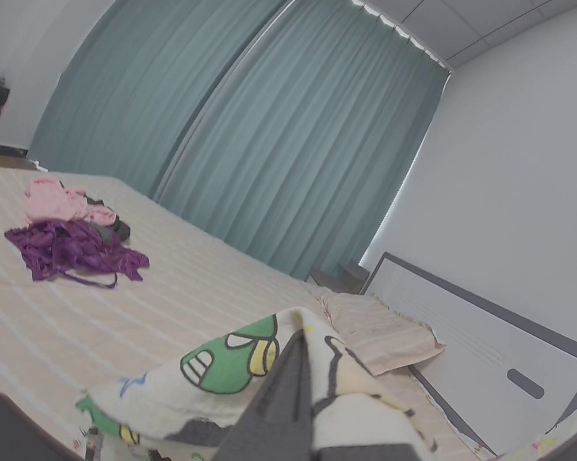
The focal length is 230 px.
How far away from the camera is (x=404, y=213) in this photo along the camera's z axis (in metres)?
1.65

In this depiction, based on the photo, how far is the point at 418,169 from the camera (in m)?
1.70

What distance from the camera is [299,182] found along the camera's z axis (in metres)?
1.78

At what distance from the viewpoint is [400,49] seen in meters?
1.64

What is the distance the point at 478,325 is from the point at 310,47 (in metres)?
2.21

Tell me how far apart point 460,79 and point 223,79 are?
7.078 ft

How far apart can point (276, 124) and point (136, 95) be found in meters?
1.22

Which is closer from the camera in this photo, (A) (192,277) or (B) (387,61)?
(A) (192,277)

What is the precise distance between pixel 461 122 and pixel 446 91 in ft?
2.32

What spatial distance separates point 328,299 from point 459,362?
734mm

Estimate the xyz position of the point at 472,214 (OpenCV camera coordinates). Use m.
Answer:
(0.971, -0.071, 0.981)

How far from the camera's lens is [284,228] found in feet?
6.00

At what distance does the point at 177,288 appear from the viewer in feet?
2.38

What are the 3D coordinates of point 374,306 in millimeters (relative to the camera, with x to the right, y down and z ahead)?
(494, 452, 1257)

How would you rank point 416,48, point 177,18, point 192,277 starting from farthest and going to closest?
point 416,48
point 177,18
point 192,277

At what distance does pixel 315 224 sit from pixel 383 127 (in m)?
1.04

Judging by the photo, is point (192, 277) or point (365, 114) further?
point (365, 114)

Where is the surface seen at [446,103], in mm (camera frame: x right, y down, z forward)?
(1452, -1174, 1630)

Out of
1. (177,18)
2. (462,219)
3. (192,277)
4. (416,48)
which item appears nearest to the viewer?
(192,277)

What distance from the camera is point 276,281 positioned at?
4.344ft

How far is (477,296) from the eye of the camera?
76.0 cm

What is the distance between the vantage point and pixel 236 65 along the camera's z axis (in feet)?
5.05

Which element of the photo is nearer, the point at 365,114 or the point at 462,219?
the point at 462,219
